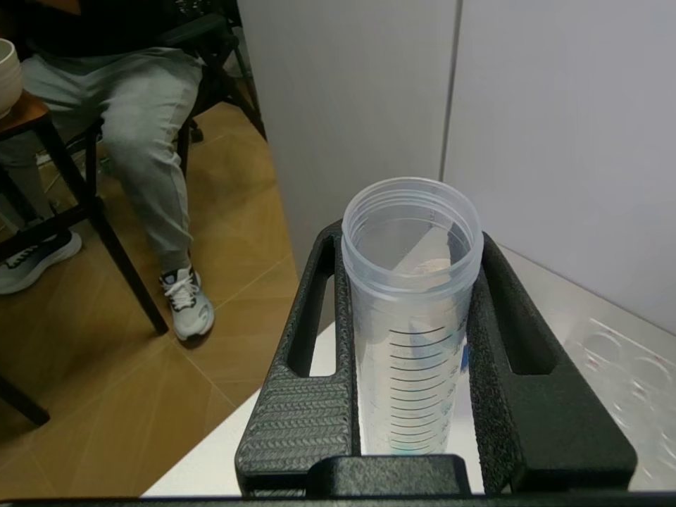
**Is it the seated person located at <127, 126> or the point at <177, 252> that's closer to the camera?**
the seated person located at <127, 126>

**What's the distance to the point at <100, 75> from the camera position?**
132.2 centimetres

**Given the point at <496, 218> and the point at <603, 93>, return the one closer to the camera.**
the point at <603, 93>

**Distance of the point at <655, 239> from the lens?**
39.0 centimetres

**Guess how far the point at <113, 422> is from the lens.**
125.3 centimetres

**Compute the depth of the point at <339, 158> in camera coordinates.**
72.1 centimetres

